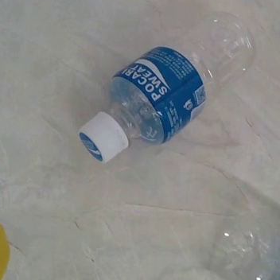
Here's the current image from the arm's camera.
Q: Move the jaws to point at the crushed bottle located at column 276, row 276: how far each way? Measure in centimetres.
A: Approximately 10.4 cm right and 17.5 cm down.
Q: Along the approach direction, how far must the gripper still advance to reach the crushed bottle located at column 276, row 276? Measure in centimetres.
A: About 12.2 cm.
